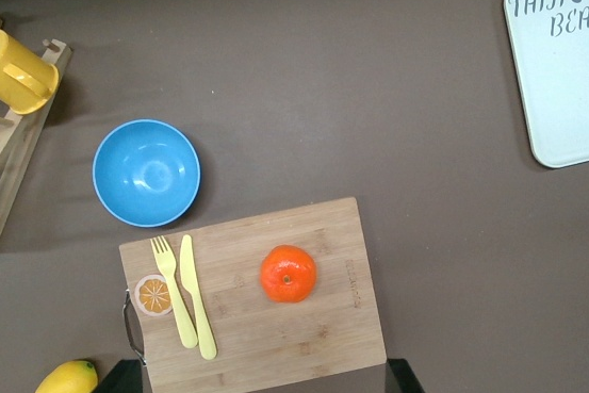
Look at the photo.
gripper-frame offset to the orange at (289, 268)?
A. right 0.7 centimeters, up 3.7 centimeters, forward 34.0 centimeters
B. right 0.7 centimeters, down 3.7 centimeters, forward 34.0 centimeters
B.

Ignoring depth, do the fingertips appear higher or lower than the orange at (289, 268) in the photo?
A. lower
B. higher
A.

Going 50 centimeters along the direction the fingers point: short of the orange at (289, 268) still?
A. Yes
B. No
B.

